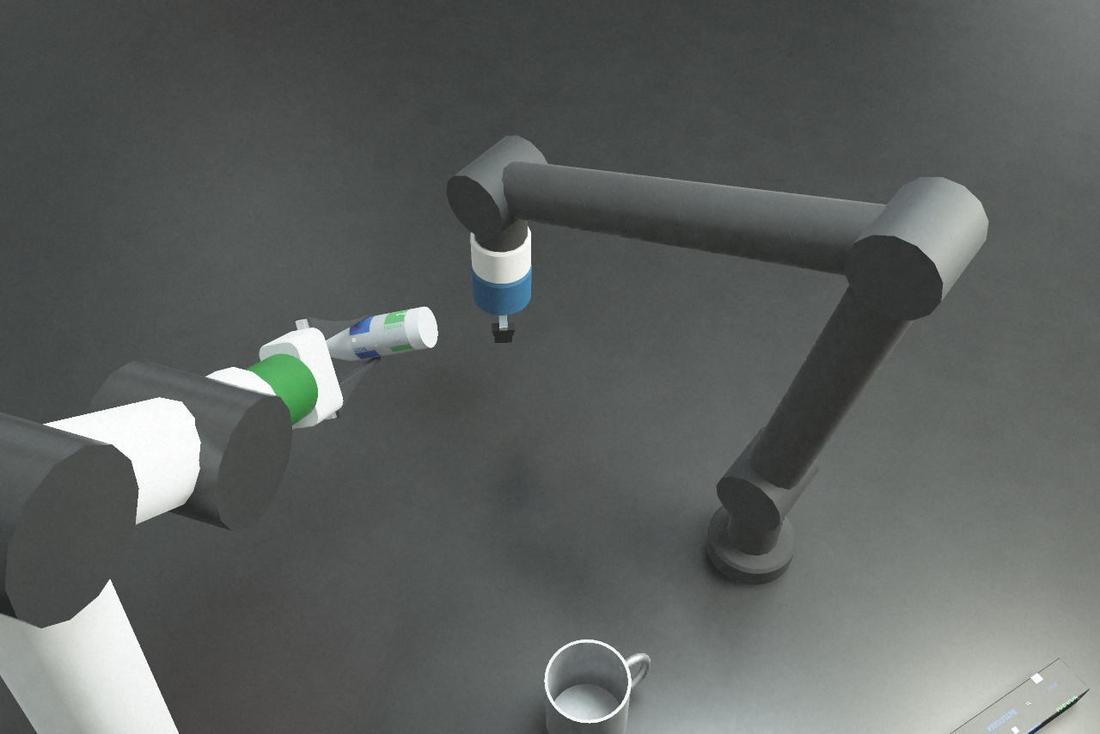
The distance from the camera to the mug at [590, 688] comes out to 112.6cm.
The segment joining the bottle at [386, 335] and the mug at [590, 688] has a length of 45.8cm.
How much farther point [1005, 234] is than the bottle at [386, 335] from the camera: 56.9cm.
Along the optical axis, point [646, 339] is offset behind point [133, 375] by 70.4cm.
As the crow flies, point [51, 599] to point [711, 507] is 86.8cm.
Measured from the camera, point [51, 599] is 56.9cm away.
Relative to point [459, 196], point [373, 409] is further back by 30.4cm.
The estimated depth of point [711, 507] from the camera is 128.4cm.
